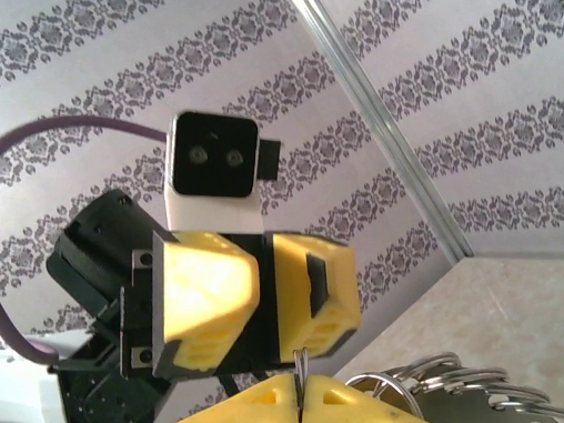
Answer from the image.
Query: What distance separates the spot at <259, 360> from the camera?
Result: Approx. 7.9 in.
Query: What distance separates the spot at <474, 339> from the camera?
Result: Approx. 24.1 in.
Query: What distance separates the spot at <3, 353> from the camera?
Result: Approx. 12.2 in.
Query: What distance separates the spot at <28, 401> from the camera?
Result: Approx. 11.5 in.
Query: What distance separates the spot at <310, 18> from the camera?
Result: Approx. 33.6 in.
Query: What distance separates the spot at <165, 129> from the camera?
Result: Approx. 30.5 in.
